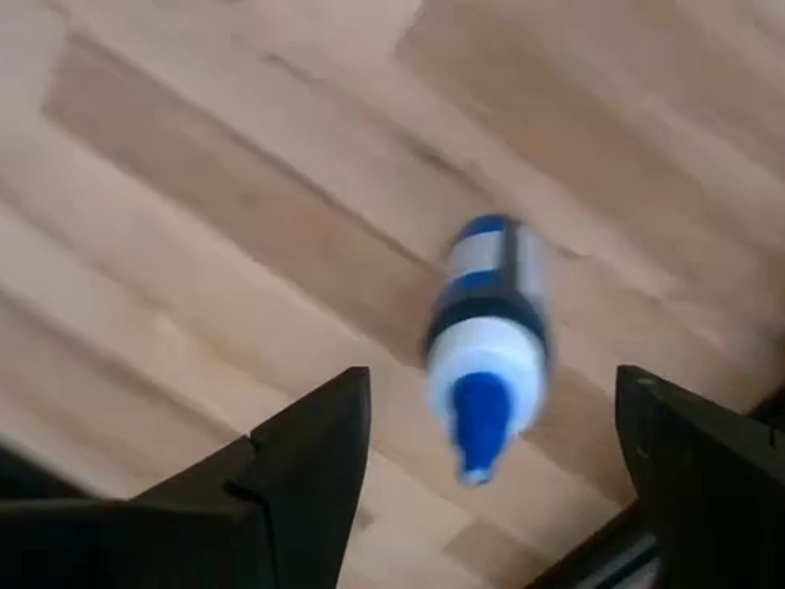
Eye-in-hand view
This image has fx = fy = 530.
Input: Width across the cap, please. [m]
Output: Approximately 0.011 m.
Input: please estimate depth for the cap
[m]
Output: Approximately 0.116 m.
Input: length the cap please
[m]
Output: Approximately 0.023 m.
